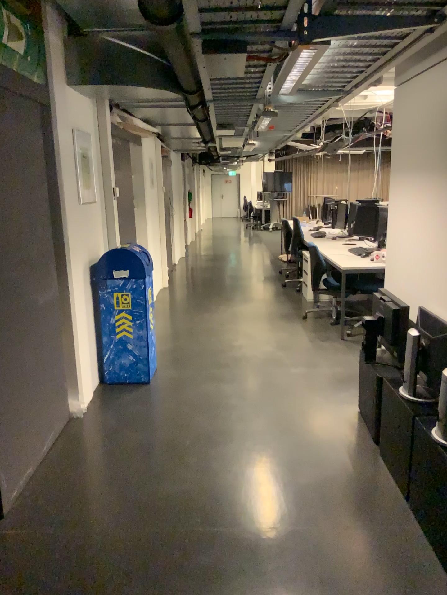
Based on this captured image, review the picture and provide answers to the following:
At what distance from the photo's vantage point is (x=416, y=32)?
2104 millimetres

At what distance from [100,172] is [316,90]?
178 cm

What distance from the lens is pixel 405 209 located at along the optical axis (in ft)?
9.39

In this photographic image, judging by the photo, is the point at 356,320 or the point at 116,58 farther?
the point at 356,320

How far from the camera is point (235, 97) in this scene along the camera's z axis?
3424 mm

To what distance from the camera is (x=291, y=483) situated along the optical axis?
2.54 m

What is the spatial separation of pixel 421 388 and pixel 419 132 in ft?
4.50

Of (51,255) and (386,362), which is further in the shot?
(51,255)

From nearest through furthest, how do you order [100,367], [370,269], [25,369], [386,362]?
1. [25,369]
2. [386,362]
3. [100,367]
4. [370,269]

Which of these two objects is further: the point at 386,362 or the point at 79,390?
the point at 79,390

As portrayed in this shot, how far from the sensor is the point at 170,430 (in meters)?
3.15

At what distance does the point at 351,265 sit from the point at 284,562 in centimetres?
338

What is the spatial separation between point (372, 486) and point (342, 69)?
2.26 m

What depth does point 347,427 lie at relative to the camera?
310 centimetres

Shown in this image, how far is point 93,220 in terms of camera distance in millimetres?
3887

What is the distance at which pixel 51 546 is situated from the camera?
2133 millimetres

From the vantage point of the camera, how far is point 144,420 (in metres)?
3.28

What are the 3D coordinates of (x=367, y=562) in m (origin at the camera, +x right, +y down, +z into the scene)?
(0.59, 1.11, 2.01)

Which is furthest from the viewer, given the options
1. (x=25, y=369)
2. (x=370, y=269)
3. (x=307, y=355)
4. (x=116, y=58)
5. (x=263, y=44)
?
(x=370, y=269)

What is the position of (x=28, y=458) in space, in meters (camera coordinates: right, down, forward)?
(-1.01, 0.87, 2.56)

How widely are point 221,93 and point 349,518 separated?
2651 mm

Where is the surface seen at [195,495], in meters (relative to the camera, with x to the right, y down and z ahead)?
(-0.13, 1.02, 2.47)

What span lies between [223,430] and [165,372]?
3.74 ft
